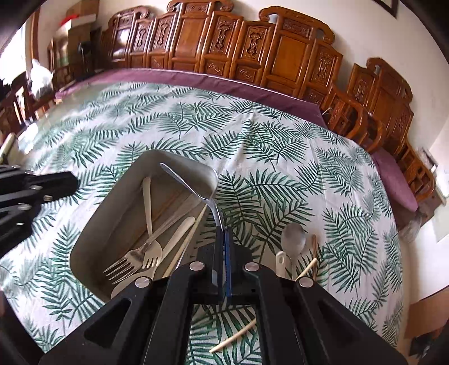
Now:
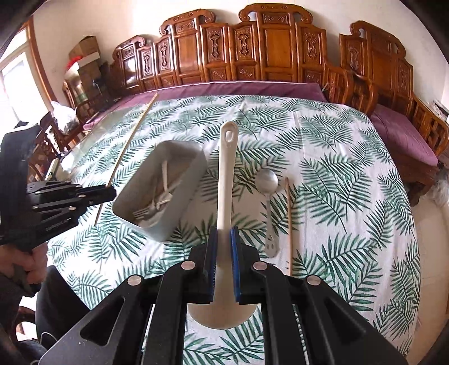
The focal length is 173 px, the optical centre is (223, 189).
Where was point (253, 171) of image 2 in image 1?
[275, 220]
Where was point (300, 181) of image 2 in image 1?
[324, 239]
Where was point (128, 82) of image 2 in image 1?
[114, 54]
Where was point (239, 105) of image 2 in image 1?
[247, 113]
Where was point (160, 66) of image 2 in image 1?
[155, 44]
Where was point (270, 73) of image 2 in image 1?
[271, 81]
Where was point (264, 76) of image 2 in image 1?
[263, 82]
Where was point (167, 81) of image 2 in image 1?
[157, 62]
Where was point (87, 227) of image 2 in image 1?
[37, 257]
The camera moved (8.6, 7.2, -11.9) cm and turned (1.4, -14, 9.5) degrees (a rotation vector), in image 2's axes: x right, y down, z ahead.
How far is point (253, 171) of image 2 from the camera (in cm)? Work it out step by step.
Match in image 1: (275, 220)
Lens distortion: small
Without the rotation = (275, 220) rotated by (-1.4, 14, -9.5) degrees = (332, 214)
Disparity in x = 332 − 253 = 79 px
Pixels from centre = 332 − 223 = 109 px
Depth = (focal length × move right − pixels from centre × move ahead) / disparity = (173 × 8.6 − 109 × (-11.9)) / 79 = (1487.8 − (-1297.1)) / 79 = 2784.9 / 79 = 35.3 cm
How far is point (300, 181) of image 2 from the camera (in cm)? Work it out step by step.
Match in image 1: (324, 239)
Lens distortion: too large to triangulate
Estimated depth ≈ 31.5 cm
